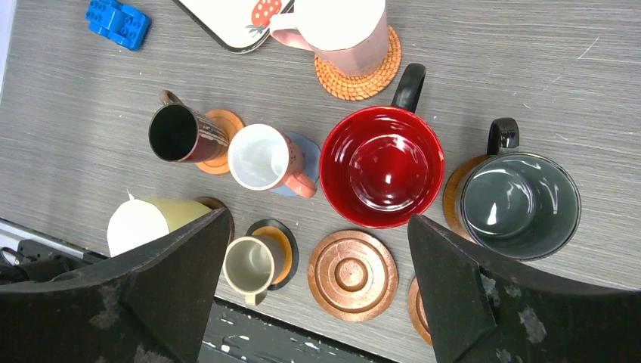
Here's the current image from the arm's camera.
The pink mug at <265, 160> is roughly 83 millimeters across.
The woven coaster at <352, 88> appears at a camera distance of 399 millimeters.
The picture puts the pink mug at <265, 160> at a depth of 344 millimeters.
Relative to the camera, the red-inside cup at <381, 155> sits at a depth of 371 millimeters.
The actual distance between the woven coaster at <352, 88> and the red-inside cup at <381, 155> is close to 93 millimeters.
